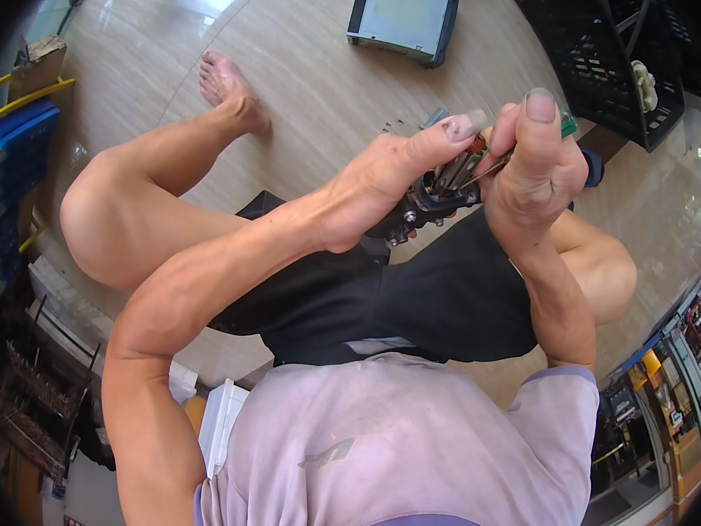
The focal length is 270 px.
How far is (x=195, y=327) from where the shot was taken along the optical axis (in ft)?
0.665

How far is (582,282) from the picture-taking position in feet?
0.827

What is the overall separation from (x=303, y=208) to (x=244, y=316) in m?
0.215

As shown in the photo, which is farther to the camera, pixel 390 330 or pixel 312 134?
pixel 312 134

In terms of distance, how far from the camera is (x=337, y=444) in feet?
0.545

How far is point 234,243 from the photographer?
7.41 inches

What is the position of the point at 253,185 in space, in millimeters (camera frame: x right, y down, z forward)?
(-232, -188, 599)

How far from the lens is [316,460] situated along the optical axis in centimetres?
15.7

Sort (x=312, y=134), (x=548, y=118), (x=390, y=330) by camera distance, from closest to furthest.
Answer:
(x=548, y=118) → (x=390, y=330) → (x=312, y=134)

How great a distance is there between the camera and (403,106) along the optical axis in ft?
1.629

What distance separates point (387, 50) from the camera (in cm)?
41.2

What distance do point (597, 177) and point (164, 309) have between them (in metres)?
0.928

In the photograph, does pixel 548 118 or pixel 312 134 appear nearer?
pixel 548 118

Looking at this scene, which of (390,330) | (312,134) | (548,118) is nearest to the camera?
(548,118)

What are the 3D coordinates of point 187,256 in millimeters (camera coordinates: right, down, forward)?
(-132, -6, 190)

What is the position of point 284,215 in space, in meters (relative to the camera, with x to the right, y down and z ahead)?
(-0.046, -0.033, 0.183)

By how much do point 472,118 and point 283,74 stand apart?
50.2 centimetres

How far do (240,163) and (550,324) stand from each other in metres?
0.646

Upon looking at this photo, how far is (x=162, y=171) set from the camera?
0.774 ft

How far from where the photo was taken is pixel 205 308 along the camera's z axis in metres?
0.197

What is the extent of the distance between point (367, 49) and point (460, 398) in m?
0.601

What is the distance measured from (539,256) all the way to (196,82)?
2.213 ft
